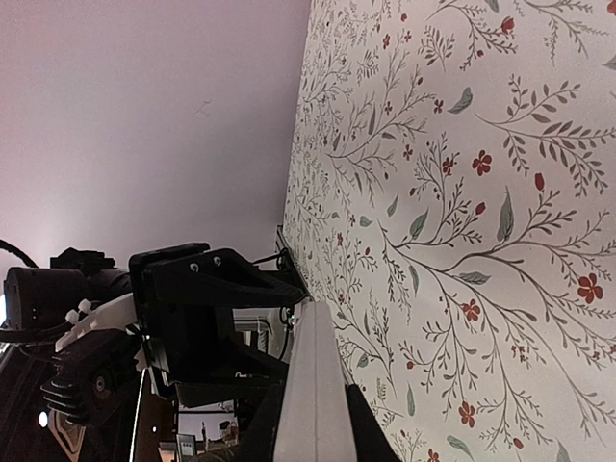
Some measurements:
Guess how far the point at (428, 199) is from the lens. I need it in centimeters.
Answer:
approx. 24.6 cm
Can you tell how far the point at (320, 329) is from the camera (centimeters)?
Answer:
approx. 12.1 cm
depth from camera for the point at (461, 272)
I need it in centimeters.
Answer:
approx. 20.7 cm
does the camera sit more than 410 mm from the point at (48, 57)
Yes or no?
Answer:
yes
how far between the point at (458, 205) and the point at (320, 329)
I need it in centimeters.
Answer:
approx. 14.5 cm
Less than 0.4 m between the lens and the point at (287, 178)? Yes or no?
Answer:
no
